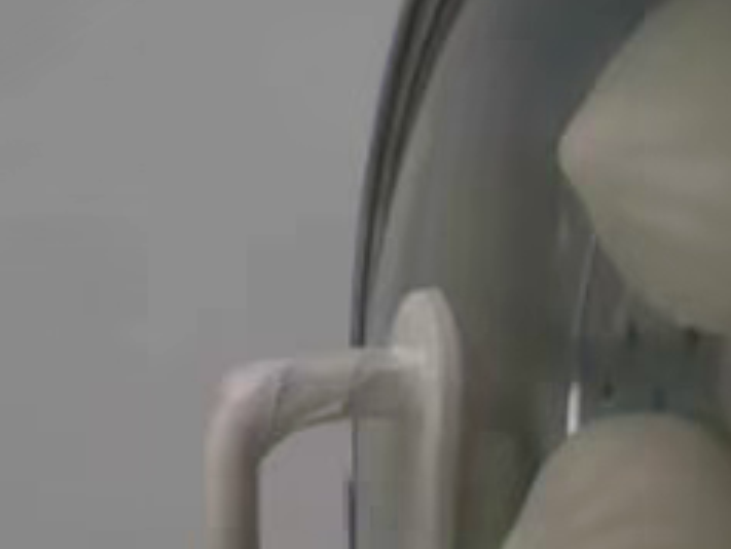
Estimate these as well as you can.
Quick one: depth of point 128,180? 50.1 cm
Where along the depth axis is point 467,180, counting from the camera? 28.5 cm
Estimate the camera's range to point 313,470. 50.3 cm
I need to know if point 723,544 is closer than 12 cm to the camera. no
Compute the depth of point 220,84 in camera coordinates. 52.0 cm
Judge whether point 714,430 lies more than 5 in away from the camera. yes
